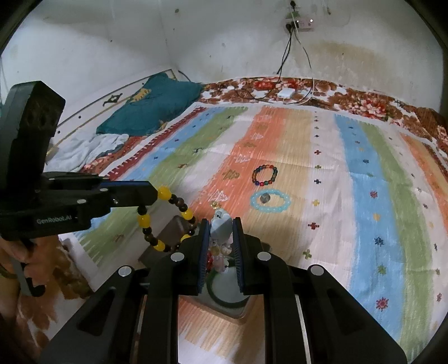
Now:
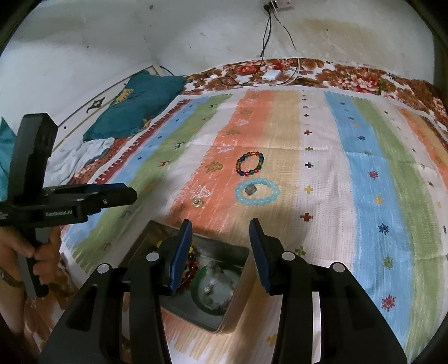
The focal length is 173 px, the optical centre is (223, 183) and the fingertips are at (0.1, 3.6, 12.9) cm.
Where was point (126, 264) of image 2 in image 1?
[145, 262]
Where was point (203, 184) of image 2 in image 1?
[220, 189]
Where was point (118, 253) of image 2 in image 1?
[131, 245]
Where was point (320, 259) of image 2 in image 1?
[323, 263]
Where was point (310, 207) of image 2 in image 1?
[316, 218]
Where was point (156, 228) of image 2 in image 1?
[175, 225]
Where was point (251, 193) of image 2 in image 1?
[265, 202]
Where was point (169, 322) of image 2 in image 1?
[182, 314]
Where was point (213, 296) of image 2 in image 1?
[227, 290]
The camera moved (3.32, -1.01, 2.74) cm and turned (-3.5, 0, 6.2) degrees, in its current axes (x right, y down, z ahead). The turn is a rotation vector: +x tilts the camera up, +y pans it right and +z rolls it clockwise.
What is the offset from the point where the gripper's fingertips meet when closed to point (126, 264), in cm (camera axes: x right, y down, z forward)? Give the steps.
Match in image 1: (145, 262)
Lens distortion: too large to triangulate
Depth: about 17.4 cm
Right of the camera: about -12.1 cm
Down from the camera: about 10.2 cm
From the fingertips = (right, down, depth) - fingertips = (-12.1, 10.2, 17.4) - (0.1, 3.6, 12.9) = (-12.2, 6.6, 4.5) cm
If I closed now, would that point be between the fingertips? no
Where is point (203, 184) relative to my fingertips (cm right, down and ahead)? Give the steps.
Match in image 1: (220, 189)
Lens distortion: small
With the camera's turn undone = (220, 189) rotated by (3.5, 0, -6.2) degrees = (220, 179)
Shift in x = 220 - 203 = 17 px
Pixels from centre = 220 - 223 = -3 px
Depth = (focal length * move right - pixels from centre * move ahead) / shift = (173 * 3.32 - (-3) * 2.74) / 17 = (574.36 - (-8.22)) / 17 = 582.58 / 17 = 34.3 cm
Right of the camera = (x - centre x) * depth / focal length = (203 - 223) * 34.3 / 173 = -4.0 cm
Down from the camera = (y - centre y) * depth / focal length = (184 - 183) * 34.3 / 173 = 0.2 cm
From the fingertips = (right, down, depth) - fingertips = (-4.0, 0.2, 34.3) - (0.1, 3.6, 12.9) = (-4.1, -3.4, 21.4) cm
If I closed now, would that point be between the fingertips? no
